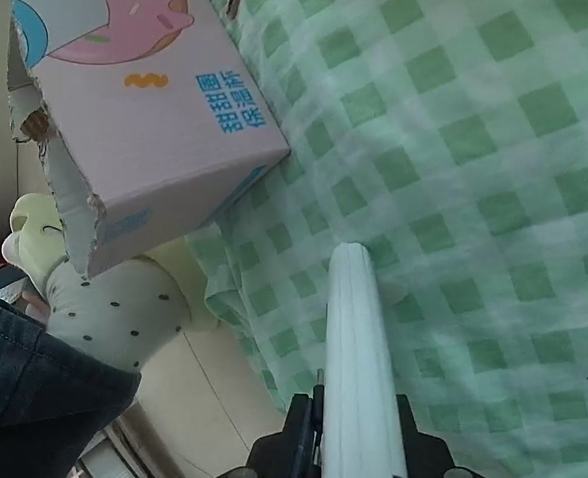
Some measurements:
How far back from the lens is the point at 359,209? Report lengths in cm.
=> The point at 359,209 sits about 15.3cm away.
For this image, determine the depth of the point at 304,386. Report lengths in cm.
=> It's roughly 21.1cm from the lens.
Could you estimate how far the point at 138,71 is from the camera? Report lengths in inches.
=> 5.6in, roughly.
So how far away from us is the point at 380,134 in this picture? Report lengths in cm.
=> It's 13.5cm away.
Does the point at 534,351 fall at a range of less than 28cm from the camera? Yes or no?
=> Yes
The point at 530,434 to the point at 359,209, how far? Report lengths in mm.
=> roughly 122mm
